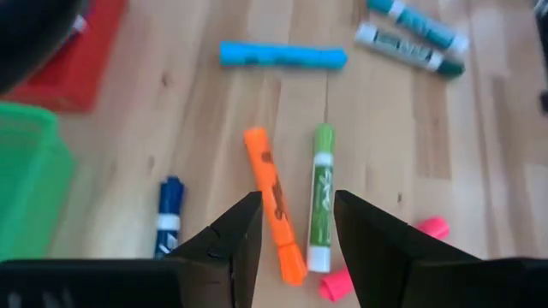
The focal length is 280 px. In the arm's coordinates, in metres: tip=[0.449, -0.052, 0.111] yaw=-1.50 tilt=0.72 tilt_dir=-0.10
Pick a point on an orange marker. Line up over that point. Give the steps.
Orange marker: at (271, 201)
Going straight down, the gripper lands at: (269, 231)
Error right in the picture: about 0.001 m
Error up in the picture: about 0.022 m
Picture right, in the arm's axes = (cos(yaw), sin(yaw)) = (cos(-1.50), sin(-1.50)) = (0.071, -0.997)
Picture up, in the arm's axes = (-sin(yaw), cos(yaw)) = (0.997, 0.071)
Move = error right * picture right + error up * picture up = 0.001 * (0.071, -0.997) + 0.022 * (0.997, 0.071) = (0.022, 0.001) m
New position = tip + move = (0.449, -0.052) + (0.022, 0.001) = (0.471, -0.051) m
Length of the move = sqrt(0.022^2 + 0.001^2) = 0.022 m
Lined up already (within 0.02 m)? 0.022 >= 0.02, so no
